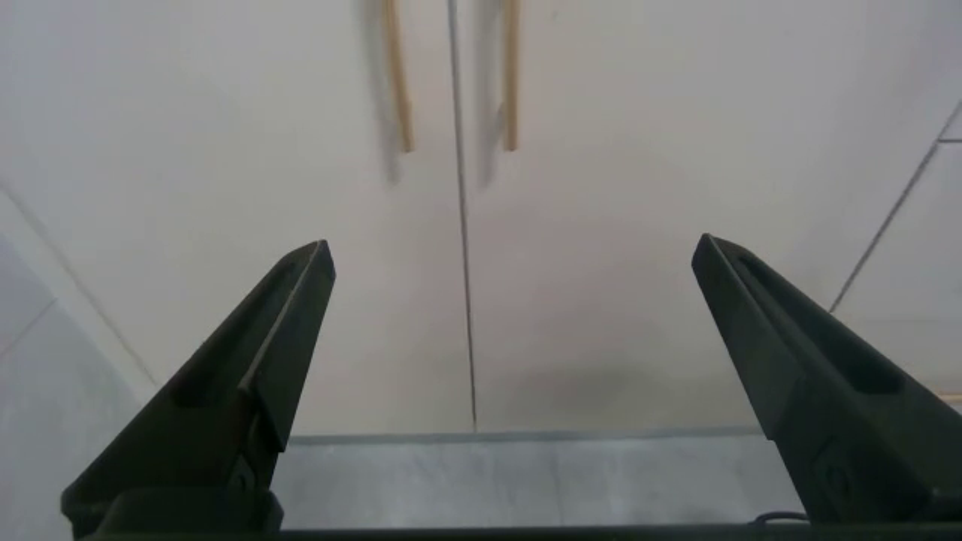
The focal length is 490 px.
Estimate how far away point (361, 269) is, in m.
0.49
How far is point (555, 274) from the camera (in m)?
0.49
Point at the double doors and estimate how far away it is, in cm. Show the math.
Location: (602, 226)
Edges: (33, 217), (884, 217)
Apparent size = 884 - 33 = 851 px
Real size ≈ 78.3 cm
Depth = focal length × real size / apparent size = 490 × 78.3 / 851 = 45.1 cm
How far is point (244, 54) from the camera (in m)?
0.35
